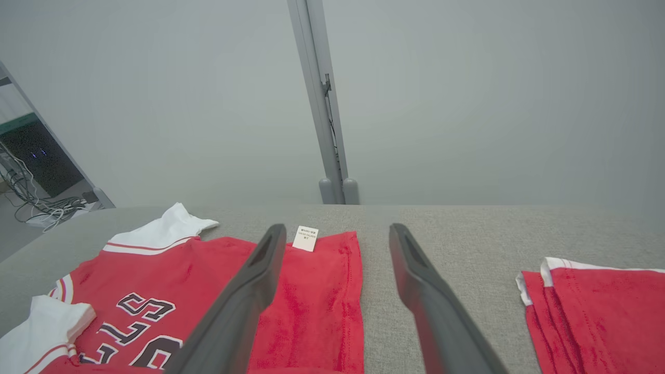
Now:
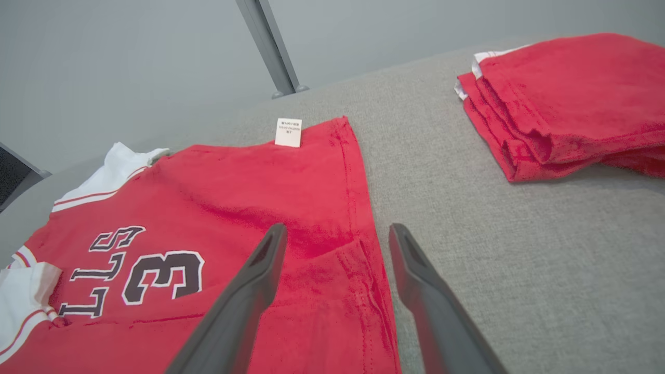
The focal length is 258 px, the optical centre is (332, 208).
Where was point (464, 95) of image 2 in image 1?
[528, 300]
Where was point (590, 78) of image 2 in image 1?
out of view
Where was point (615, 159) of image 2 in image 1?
out of view
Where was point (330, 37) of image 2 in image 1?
[388, 145]
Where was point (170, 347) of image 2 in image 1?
out of view
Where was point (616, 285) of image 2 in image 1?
out of view
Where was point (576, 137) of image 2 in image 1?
out of view
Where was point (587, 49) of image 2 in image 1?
out of view
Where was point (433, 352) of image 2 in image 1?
on the gripper
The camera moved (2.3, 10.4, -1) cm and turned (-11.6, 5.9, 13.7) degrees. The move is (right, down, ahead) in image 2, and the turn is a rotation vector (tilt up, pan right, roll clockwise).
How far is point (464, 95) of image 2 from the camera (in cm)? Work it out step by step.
Same point in image 1: (528, 300)
Lens distortion: small
Corrected for the turn = (528, 300) rotated by (11.6, -5.9, -13.7) degrees = (492, 200)
Parallax in y = 200 - 95 = 105 px
Pixels from centre = 200 - 208 = -8 px
Depth = (focal length * move down - pixels from centre * move ahead) / parallax = (258 * 10.4 - (-8) * (-1)) / 105 = (2683.2 - 8) / 105 = 2675.2 / 105 = 25.5 cm
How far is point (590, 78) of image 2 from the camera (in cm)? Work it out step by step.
Same point in image 1: out of view, so can't triangulate
Depth: about 18.6 cm
